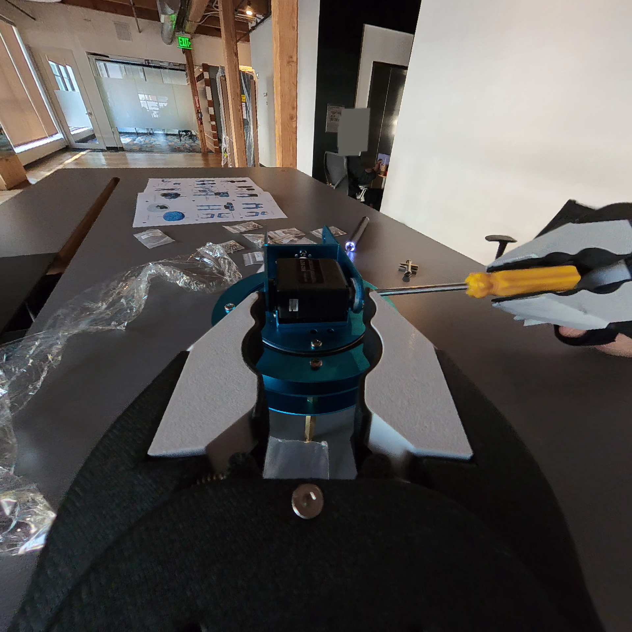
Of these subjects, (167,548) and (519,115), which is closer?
(167,548)

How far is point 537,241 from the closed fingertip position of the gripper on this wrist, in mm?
151

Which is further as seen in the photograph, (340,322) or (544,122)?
(544,122)

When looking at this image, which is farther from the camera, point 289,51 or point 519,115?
point 289,51

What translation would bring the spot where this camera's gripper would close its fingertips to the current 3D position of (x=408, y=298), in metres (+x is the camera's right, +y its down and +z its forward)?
(0.117, -0.008, 0.183)

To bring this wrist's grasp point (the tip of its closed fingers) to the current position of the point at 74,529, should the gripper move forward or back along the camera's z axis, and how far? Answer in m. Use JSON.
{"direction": "back", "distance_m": 0.103}

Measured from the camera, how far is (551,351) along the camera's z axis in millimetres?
271

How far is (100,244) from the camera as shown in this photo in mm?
404

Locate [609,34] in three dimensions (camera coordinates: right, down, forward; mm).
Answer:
(1678, -1609, 1516)

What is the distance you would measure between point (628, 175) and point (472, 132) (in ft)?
3.84

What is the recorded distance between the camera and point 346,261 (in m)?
0.17

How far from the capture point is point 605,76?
1.56 metres

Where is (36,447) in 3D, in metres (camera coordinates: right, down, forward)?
(-0.175, 0.082, 0.166)

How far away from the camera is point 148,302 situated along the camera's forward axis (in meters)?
0.29

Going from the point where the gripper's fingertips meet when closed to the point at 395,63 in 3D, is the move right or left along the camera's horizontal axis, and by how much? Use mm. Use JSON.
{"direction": "right", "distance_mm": 1406}

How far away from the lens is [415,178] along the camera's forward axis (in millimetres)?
2956

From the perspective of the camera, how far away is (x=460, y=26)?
7.292 feet

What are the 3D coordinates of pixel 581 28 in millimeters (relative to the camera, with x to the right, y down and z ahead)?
(1613, -1747, 1609)

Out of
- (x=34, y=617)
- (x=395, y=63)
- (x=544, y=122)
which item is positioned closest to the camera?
(x=34, y=617)

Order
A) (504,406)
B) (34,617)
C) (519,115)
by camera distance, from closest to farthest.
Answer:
(34,617), (504,406), (519,115)

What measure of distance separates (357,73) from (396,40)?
816 mm

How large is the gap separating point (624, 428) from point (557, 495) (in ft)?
0.33

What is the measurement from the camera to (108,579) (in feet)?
0.14

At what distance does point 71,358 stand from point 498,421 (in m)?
0.30

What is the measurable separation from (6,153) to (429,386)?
720.2cm

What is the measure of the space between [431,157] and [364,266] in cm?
300.7

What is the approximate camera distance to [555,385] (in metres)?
0.23
